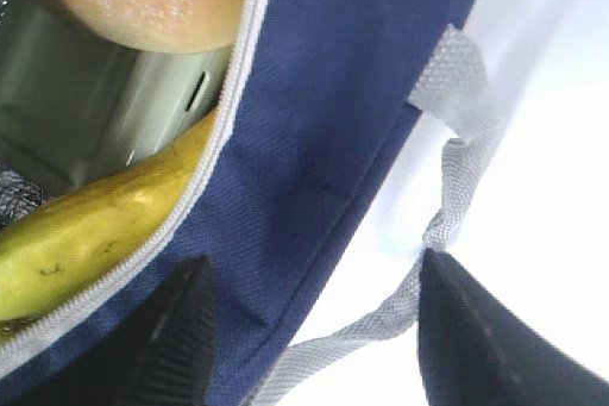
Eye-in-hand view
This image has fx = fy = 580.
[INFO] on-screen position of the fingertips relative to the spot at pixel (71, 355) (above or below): Above
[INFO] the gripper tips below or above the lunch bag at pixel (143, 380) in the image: Above
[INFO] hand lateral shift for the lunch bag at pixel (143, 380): Left 2.3 cm
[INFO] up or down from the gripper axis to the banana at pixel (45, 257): Down
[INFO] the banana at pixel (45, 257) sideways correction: Left 9.4 cm
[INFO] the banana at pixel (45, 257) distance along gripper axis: 8.2 cm
